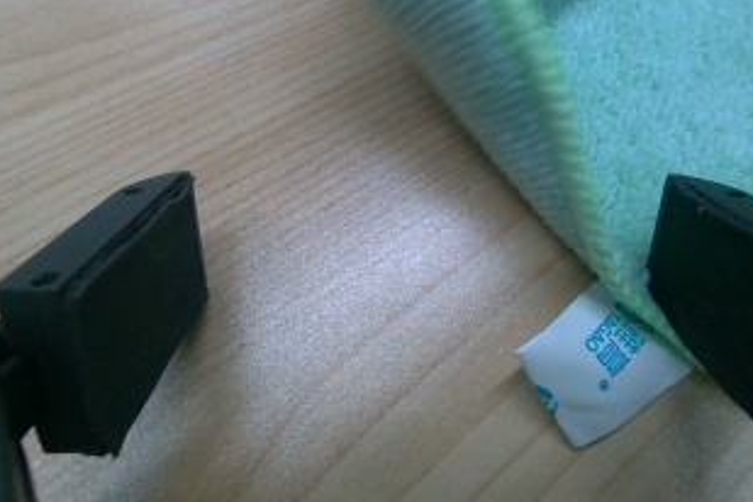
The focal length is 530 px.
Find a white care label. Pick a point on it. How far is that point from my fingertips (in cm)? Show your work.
Where the fingertips would meet: pixel (415, 186), depth ≈ 10.8 cm
White care label: pixel (598, 361), depth ≈ 9.2 cm
Ahead = object depth − fingertip depth = 9.2 − 10.8 = -1.6 cm
Right of the fingertips ≈ 3.1 cm
Down from the fingertips ≈ 3.1 cm
Straight-line distance = √(ahead² + right² + down²) = √((-1.6)² + 3.1² + 3.1²) = 4.7 cm
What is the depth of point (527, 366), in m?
0.09
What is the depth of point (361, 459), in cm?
8.8
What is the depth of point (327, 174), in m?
0.11
